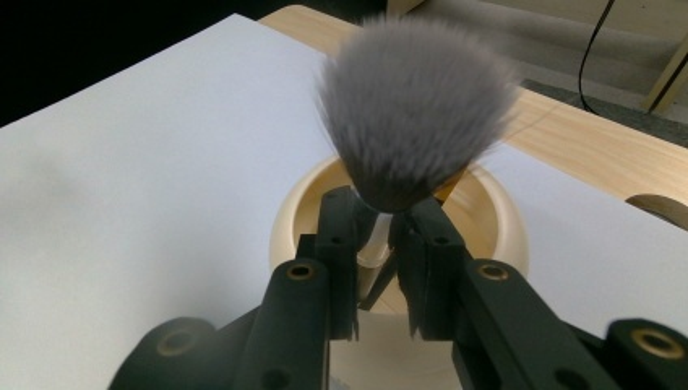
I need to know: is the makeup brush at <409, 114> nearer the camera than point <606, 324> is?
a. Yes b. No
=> a
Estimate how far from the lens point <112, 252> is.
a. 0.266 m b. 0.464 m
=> a
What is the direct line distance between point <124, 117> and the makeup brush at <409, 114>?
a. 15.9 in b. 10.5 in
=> a
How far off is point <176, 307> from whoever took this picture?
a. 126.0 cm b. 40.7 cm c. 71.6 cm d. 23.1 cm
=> d
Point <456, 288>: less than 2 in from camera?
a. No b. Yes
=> a
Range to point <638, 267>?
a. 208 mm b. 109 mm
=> a
